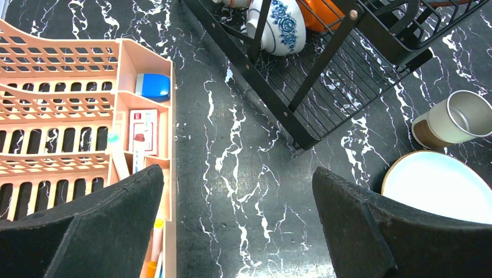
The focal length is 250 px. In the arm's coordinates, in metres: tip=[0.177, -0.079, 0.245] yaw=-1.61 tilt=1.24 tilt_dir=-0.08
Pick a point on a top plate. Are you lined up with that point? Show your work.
Top plate: at (431, 182)
Where the gripper would land if lowered straight down: (221, 208)
Offset right in the picture ≈ 0.341 m
Offset up in the picture ≈ 0.042 m
Picture right, in the arm's axes = (cos(yaw), sin(yaw)) = (cos(-1.61), sin(-1.61)) = (-0.039, -0.999)
Picture up, in the arm's axes = (-sin(yaw), cos(yaw)) = (0.999, -0.039)
Move = offset right × picture right + offset up × picture up = 0.341 × (-0.039, -0.999) + 0.042 × (0.999, -0.039) = (0.029, -0.342) m
Target = tip + move = (0.177, -0.079) + (0.029, -0.342) = (0.206, -0.421) m
Length of the move = √(0.029² + (-0.342)²) = 0.343 m
Lined up (within 0.02 m)? 0.343 ≥ 0.02, so no
